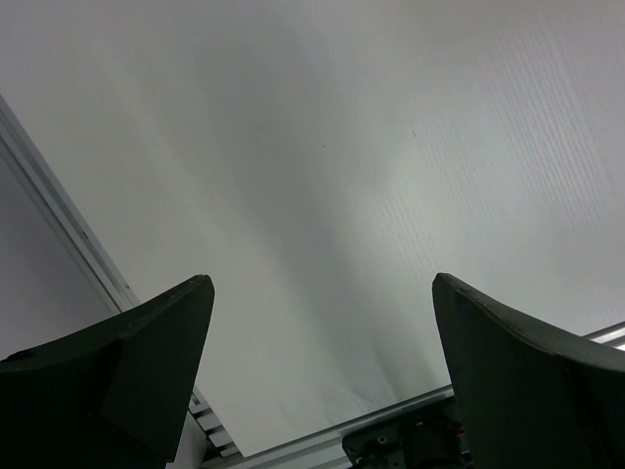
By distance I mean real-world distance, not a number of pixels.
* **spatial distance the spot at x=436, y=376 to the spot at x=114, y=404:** 41.9 centimetres
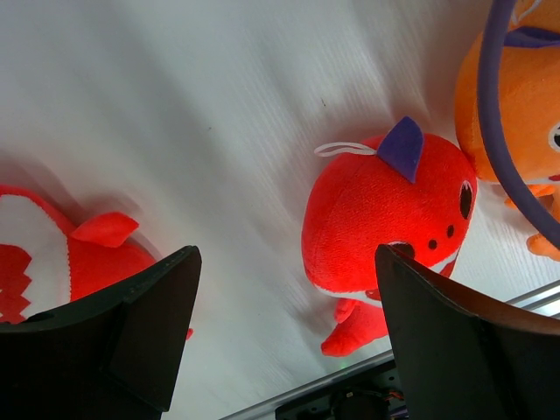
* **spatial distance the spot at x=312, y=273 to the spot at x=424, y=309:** 13.0 centimetres
